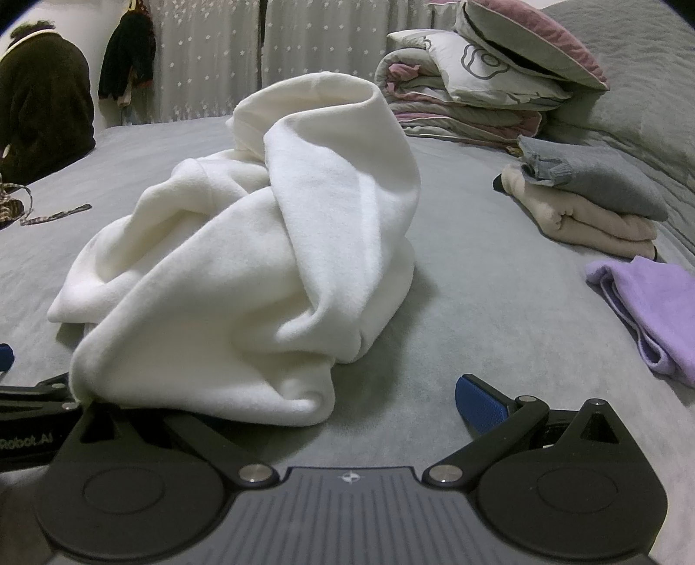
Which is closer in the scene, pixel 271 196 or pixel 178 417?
pixel 178 417

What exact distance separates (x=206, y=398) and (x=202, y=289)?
0.109 ft

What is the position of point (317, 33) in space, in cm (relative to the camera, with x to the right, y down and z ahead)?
(-23.2, -188.2, 167.1)

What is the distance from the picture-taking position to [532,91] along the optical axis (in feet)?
2.00

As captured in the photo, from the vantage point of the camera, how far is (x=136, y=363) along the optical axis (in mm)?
77

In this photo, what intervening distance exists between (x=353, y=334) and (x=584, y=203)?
1.079 feet

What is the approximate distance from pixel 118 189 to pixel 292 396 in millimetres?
508

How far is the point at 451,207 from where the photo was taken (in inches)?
14.01

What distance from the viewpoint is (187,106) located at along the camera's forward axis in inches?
74.62

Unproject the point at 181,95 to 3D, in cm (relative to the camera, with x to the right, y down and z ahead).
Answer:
(-127.3, -157.5, 183.7)

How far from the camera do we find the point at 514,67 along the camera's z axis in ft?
1.93

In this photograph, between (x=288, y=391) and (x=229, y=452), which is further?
(x=288, y=391)

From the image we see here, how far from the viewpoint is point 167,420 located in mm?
76

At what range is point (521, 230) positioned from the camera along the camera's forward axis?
327 mm

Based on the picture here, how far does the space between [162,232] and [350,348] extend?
0.297 ft

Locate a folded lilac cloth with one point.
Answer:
(655, 313)

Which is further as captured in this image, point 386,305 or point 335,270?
point 386,305

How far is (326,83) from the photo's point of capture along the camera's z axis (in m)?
0.14
